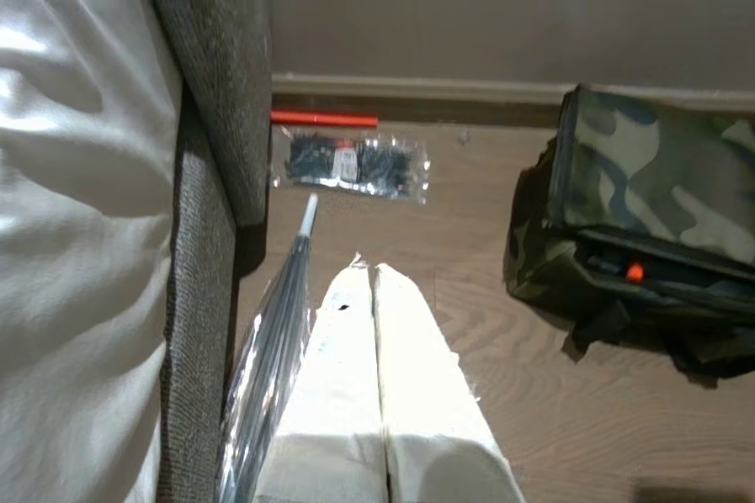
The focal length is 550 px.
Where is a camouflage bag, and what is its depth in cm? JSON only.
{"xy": [682, 232], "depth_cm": 58.0}
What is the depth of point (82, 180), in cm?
24.9
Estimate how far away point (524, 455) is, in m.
0.671
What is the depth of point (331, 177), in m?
0.799
